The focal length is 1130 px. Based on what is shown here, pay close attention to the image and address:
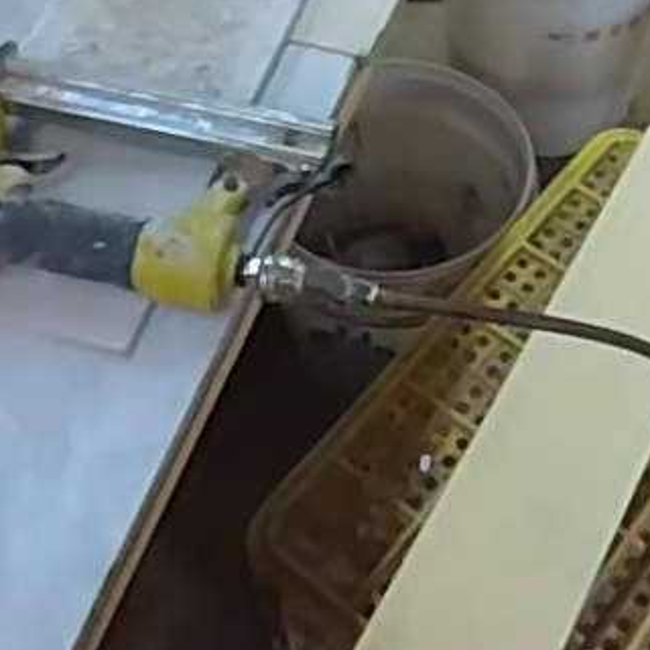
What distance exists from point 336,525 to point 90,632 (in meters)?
0.450

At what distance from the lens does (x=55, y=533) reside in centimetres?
53.1

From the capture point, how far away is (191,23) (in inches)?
27.42

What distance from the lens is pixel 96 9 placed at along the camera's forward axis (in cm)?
70.4

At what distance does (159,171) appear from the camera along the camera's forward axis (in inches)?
24.35

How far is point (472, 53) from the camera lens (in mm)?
1452

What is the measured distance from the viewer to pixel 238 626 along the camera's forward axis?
1.159 meters

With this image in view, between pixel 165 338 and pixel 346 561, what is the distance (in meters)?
0.411

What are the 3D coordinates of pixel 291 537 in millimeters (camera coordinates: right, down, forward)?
(-26, 168, 944)

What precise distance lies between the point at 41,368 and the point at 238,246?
0.114m

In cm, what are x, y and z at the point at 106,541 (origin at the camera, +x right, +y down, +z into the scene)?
(-9.7, 9.5, 52.8)

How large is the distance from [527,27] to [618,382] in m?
0.581

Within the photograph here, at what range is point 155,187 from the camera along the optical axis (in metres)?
0.616

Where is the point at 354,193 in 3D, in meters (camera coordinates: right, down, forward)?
(0.037, -0.163, 1.392)

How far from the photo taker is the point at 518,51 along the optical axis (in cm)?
134.2

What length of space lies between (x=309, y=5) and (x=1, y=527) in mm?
364

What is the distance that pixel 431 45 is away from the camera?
1.557 m
